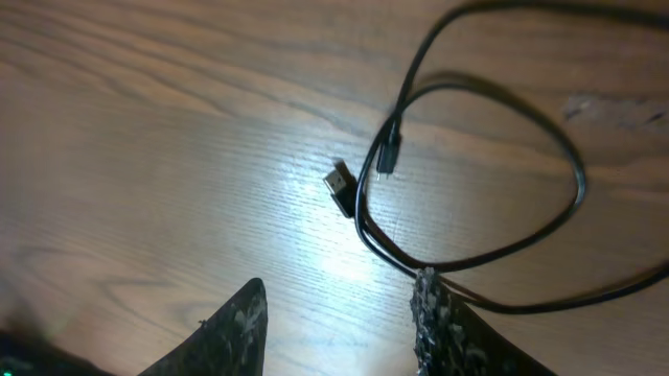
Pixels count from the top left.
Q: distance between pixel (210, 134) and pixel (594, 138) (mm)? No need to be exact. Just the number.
243

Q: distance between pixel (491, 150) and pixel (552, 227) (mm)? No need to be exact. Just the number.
64

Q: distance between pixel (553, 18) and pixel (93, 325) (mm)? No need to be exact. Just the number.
526

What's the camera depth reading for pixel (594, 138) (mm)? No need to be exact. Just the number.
186

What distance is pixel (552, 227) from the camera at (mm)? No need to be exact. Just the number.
211

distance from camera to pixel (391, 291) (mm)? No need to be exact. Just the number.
266

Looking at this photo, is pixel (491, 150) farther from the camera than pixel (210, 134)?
no

